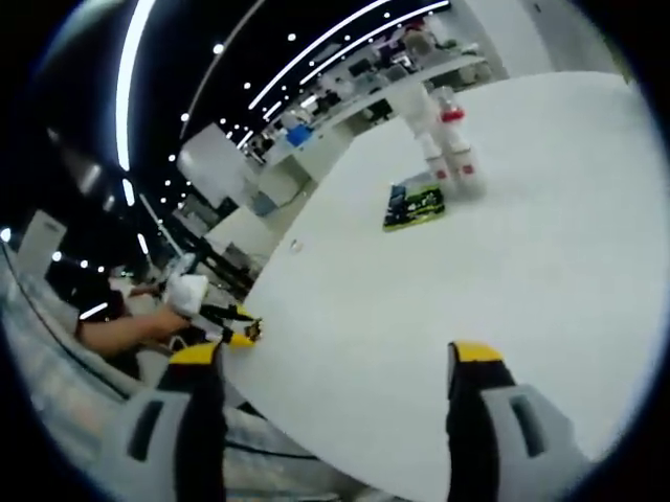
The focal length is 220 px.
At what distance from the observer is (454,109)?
22.8 centimetres

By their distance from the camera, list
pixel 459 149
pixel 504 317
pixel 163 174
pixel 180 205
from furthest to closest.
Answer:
pixel 180 205, pixel 163 174, pixel 459 149, pixel 504 317

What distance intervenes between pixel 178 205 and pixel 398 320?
567.6 cm

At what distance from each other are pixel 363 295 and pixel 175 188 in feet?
18.68

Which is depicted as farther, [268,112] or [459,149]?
[268,112]

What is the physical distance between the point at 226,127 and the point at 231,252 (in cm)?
408.0

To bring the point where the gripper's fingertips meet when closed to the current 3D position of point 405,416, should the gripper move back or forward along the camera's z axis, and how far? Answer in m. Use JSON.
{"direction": "forward", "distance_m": 0.029}

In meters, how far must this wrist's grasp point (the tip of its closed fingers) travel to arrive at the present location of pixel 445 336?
0.12

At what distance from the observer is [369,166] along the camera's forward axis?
628 millimetres

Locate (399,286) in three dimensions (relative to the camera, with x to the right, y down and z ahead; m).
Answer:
(0.085, 0.048, 0.278)

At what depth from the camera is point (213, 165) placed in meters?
3.74

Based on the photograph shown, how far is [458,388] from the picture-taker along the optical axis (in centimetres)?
6.5

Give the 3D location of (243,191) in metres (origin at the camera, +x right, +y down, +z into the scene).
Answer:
(-1.890, -1.186, 4.138)

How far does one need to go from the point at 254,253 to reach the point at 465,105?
199.9 cm

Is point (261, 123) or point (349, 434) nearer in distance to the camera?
point (349, 434)

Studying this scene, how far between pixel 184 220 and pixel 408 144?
5.41m

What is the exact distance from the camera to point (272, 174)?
3437 mm

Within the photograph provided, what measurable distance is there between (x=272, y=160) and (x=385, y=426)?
3579mm

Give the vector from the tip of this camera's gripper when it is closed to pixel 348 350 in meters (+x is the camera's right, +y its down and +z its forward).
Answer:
(0.005, 0.074, 0.130)

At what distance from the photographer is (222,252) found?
71.53 inches

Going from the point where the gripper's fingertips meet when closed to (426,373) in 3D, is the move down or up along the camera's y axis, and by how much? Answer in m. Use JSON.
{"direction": "down", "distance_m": 0.068}

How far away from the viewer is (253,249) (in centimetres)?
201.2

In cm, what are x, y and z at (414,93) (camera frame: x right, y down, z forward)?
(11.2, -22.2, 23.9)

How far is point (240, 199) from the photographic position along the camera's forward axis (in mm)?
4116

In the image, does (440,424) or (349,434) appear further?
(349,434)

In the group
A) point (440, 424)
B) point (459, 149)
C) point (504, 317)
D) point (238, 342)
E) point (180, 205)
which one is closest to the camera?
point (440, 424)

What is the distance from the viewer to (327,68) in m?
4.02
